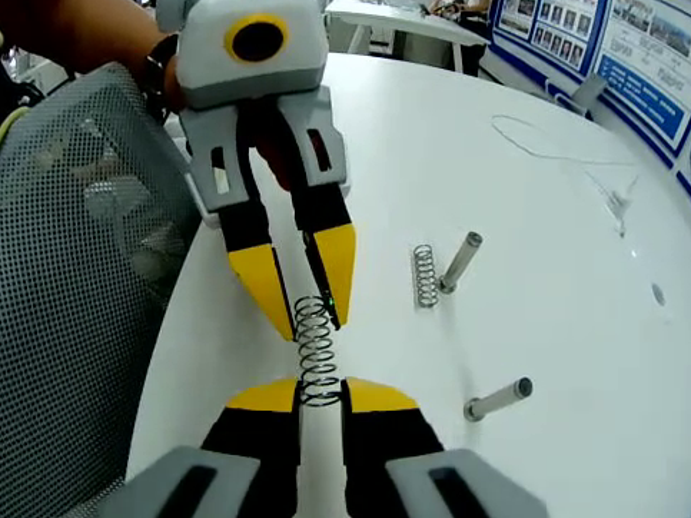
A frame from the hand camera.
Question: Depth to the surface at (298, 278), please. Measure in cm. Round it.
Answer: roughly 22cm

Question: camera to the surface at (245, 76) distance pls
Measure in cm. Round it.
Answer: roughly 12cm

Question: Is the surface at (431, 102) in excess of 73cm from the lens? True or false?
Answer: false

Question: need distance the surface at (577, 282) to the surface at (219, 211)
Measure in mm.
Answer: roughly 335mm

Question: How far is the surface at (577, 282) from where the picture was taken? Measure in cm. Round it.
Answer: roughly 25cm

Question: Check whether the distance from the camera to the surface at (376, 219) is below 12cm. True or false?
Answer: false

